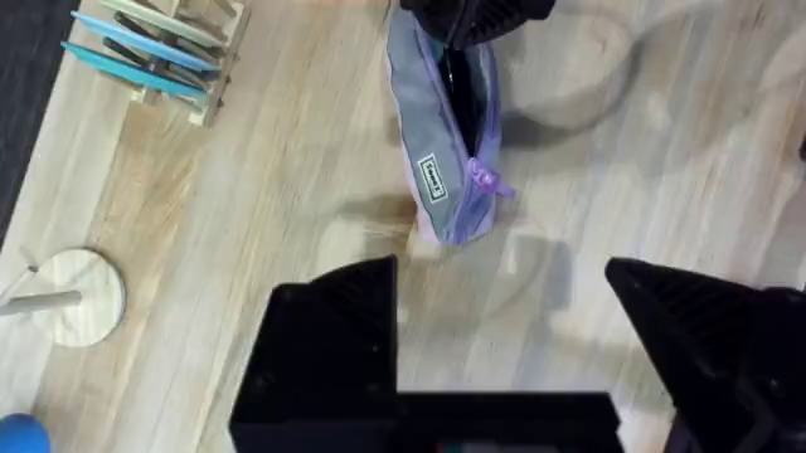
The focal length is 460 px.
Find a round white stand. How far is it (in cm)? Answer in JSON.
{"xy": [69, 296], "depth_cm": 45.7}
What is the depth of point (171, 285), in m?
0.471
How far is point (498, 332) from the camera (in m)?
0.443
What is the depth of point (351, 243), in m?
0.456
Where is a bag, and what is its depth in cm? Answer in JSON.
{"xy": [440, 139], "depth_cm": 36.7}
